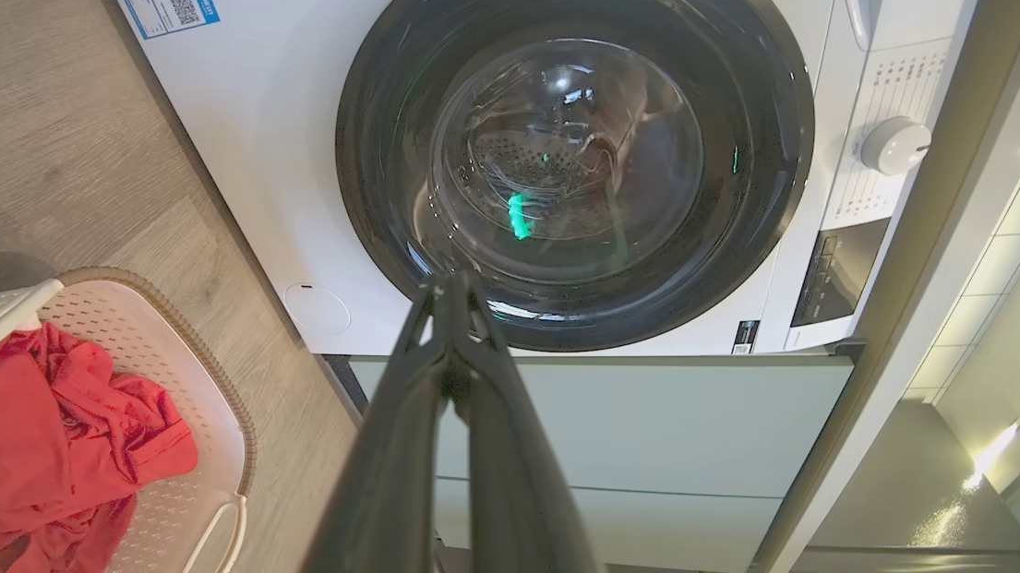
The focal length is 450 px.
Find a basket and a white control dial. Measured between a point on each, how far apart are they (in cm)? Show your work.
Basket: at (104, 304), depth ≈ 37.6 cm
White control dial: at (895, 145), depth ≈ 40.5 cm
Offset across the image ≈ 72.1 cm
Depth offset = 40.5 - 37.6 = 2.9 cm
Straight-line distance = √(offset across the image² + depth offset²) = √(72.1² + 2.9²) = 72.2 cm
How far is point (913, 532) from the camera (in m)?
1.03
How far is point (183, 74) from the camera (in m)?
0.52
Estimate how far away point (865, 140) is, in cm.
41.9
